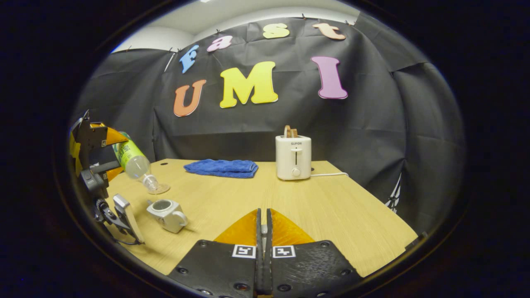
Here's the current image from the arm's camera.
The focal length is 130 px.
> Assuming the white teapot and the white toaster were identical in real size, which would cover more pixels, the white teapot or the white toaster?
The white teapot.
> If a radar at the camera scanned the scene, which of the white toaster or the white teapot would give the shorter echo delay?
The white teapot.
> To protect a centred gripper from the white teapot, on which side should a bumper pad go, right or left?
Left.
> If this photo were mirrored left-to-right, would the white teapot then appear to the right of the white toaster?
Yes.
